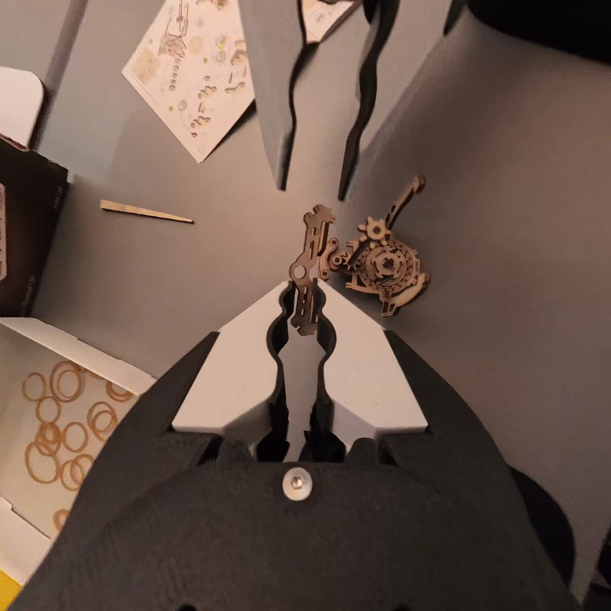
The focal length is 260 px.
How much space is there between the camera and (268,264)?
0.736 feet

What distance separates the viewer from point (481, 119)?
19.9 centimetres

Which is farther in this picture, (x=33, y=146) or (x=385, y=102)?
(x=33, y=146)

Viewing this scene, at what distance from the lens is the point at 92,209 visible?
0.856ft

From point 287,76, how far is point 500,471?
0.443ft

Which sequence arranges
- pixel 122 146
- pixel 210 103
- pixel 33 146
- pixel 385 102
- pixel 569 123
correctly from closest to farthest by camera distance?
pixel 385 102 → pixel 569 123 → pixel 210 103 → pixel 122 146 → pixel 33 146

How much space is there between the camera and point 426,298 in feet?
0.654

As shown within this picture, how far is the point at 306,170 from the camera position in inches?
8.78

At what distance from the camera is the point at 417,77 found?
0.689 ft

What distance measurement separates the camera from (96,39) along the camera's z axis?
0.273 meters

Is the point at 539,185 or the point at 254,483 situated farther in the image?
the point at 539,185

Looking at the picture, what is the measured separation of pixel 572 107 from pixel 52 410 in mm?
514

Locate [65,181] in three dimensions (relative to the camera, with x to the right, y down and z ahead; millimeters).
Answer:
(-247, -128, 264)

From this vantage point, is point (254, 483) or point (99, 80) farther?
point (99, 80)

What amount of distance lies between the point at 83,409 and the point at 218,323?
0.527ft

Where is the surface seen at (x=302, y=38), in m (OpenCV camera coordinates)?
(-0.001, -0.093, 0.089)

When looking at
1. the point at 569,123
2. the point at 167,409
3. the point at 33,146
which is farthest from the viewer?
the point at 33,146

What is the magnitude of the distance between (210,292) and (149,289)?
0.063 m

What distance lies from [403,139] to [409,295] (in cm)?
13.1

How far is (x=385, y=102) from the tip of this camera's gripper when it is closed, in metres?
0.089

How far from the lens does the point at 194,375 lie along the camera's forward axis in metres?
0.078

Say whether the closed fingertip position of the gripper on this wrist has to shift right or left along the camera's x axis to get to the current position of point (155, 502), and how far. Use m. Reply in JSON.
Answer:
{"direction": "left", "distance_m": 0.027}

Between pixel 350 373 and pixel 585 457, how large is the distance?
21.8cm

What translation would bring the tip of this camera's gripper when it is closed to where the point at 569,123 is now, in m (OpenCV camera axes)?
(0.194, -0.119, 0.035)

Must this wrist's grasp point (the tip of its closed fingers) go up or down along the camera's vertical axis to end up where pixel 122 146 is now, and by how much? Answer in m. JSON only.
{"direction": "up", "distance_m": 0.146}

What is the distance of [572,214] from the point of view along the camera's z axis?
0.604 feet

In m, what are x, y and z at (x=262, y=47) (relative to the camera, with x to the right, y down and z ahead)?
(-0.015, -0.090, 0.090)
